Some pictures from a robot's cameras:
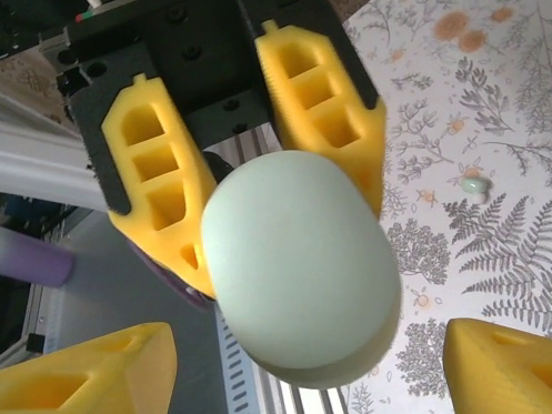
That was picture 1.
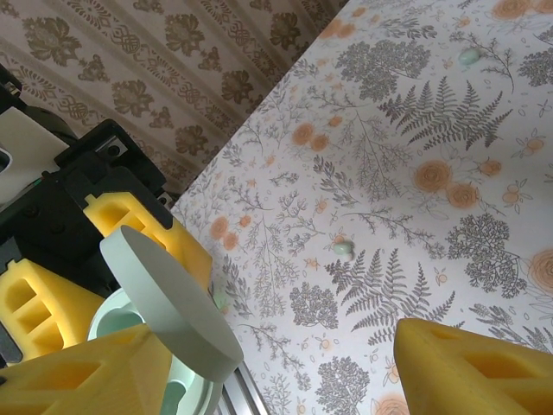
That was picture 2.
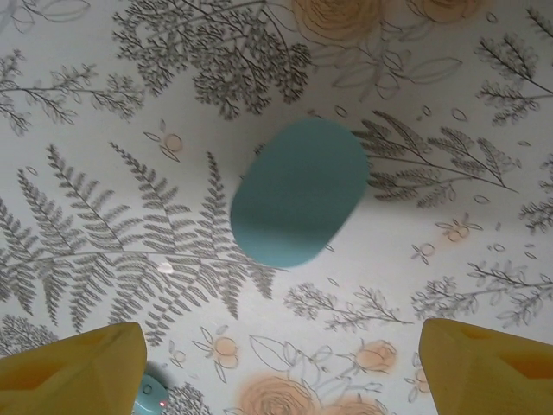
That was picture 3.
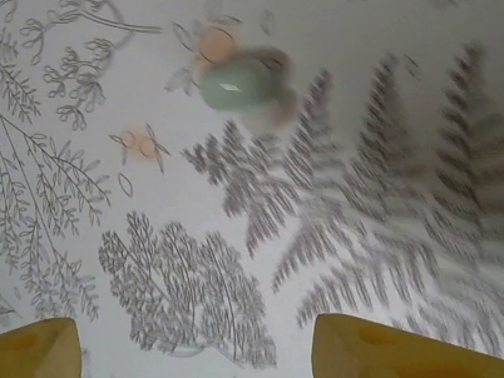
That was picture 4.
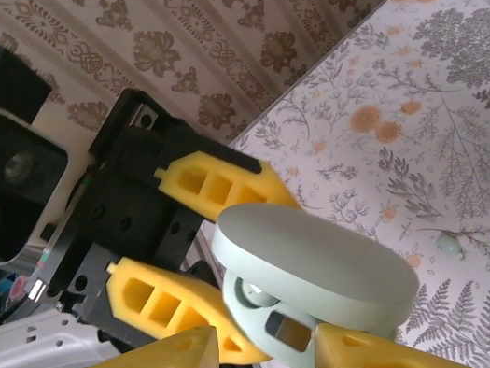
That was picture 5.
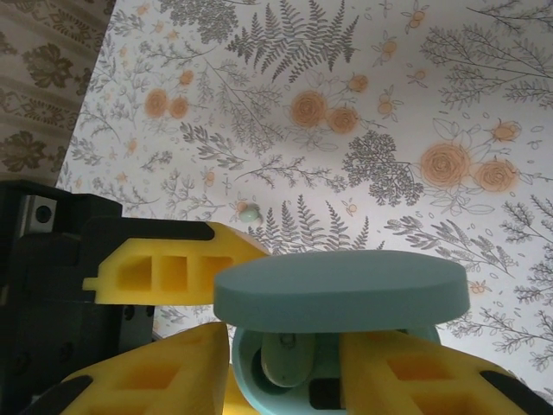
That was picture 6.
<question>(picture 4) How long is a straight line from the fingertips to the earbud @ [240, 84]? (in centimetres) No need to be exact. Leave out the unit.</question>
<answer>8</answer>
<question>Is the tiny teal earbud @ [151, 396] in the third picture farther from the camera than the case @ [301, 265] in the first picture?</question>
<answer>yes</answer>
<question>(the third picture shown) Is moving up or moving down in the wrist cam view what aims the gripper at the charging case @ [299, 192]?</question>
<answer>up</answer>
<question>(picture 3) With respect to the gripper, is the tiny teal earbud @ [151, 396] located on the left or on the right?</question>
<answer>left</answer>
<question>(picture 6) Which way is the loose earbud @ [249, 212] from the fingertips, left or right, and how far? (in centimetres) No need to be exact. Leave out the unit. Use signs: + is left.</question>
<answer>+3</answer>
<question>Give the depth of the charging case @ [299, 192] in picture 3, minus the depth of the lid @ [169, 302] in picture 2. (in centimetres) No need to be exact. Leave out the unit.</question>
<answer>4</answer>
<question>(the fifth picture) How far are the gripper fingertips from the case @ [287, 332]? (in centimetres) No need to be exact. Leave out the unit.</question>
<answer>2</answer>
